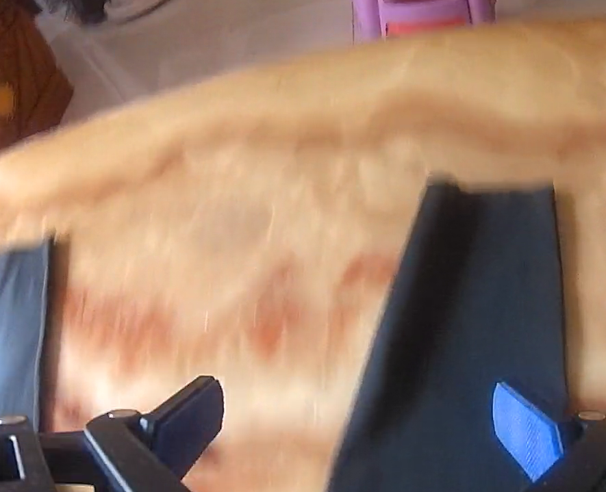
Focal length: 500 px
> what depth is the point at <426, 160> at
Maybe 28.9 cm.
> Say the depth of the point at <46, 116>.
Approximately 129.8 cm.
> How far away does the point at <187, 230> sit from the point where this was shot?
It's about 32.1 cm away.
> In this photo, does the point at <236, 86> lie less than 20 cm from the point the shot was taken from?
No
